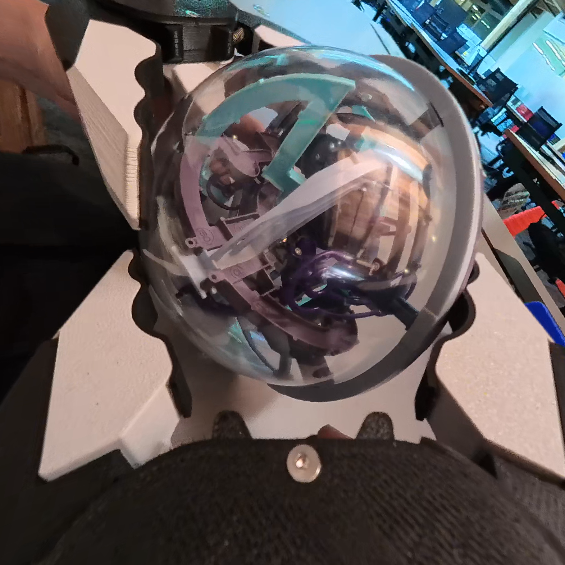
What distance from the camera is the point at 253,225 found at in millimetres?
97

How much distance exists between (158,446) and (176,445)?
0.101 metres

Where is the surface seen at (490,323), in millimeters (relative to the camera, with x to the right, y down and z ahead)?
(60, 11, 79)

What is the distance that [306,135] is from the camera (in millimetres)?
94

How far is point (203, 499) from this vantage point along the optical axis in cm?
4.9

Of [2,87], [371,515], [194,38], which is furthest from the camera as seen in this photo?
[2,87]

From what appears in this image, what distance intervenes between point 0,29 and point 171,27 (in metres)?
0.103

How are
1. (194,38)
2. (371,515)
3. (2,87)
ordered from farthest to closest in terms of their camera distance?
(2,87), (194,38), (371,515)

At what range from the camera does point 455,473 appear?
49 mm

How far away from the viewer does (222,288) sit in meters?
0.104

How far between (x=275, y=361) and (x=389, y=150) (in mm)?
83

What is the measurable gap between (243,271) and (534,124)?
5060 mm

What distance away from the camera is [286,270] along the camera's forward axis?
9.8 centimetres

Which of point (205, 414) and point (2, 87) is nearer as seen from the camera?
point (205, 414)

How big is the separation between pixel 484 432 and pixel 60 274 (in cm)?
29.1

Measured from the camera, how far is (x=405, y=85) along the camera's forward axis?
0.095 meters

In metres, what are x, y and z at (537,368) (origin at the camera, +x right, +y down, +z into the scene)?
(0.062, 0.020, 0.068)

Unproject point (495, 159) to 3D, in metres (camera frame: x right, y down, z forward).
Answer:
(3.495, -2.035, 4.351)

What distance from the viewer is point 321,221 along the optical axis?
3.67 inches

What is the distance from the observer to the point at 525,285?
0.539 m

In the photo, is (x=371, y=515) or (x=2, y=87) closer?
(x=371, y=515)

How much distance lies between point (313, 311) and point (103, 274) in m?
0.239
